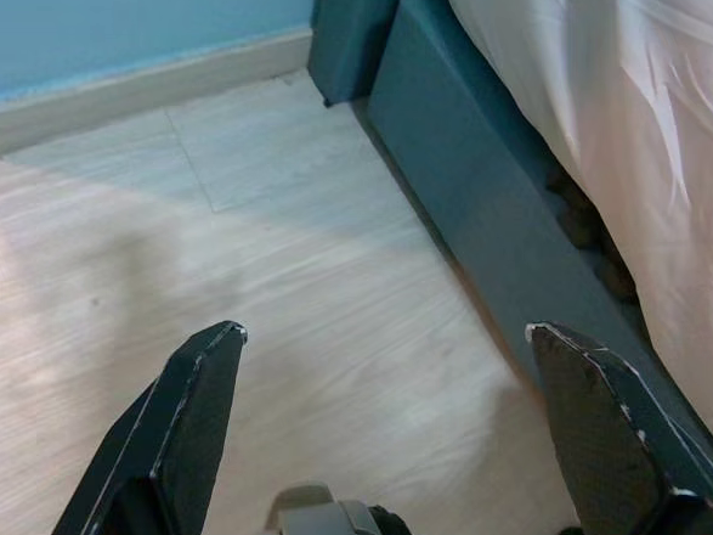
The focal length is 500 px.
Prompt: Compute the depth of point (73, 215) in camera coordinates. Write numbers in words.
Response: Sixty-two centimetres

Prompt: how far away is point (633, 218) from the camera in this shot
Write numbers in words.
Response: Thirty-seven centimetres

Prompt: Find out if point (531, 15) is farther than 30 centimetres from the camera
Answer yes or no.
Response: Yes

